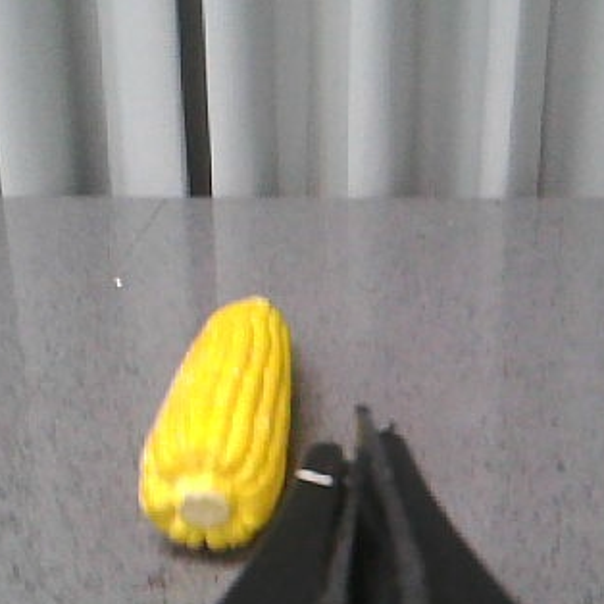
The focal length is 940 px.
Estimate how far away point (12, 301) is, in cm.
56.4
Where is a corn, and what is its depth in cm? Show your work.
Location: (214, 456)
Endpoints: (156, 416), (288, 427)
Size in pixels = sqrt((288 - 156)^2 + (427 - 416)^2) = 132 px
Physical size ≈ 4.9 cm
Distance from the camera = focal length * physical size / size in pixels = 940 * 4.9 / 132 = 34.9 cm
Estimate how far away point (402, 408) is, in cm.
43.4
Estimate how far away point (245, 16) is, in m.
0.738
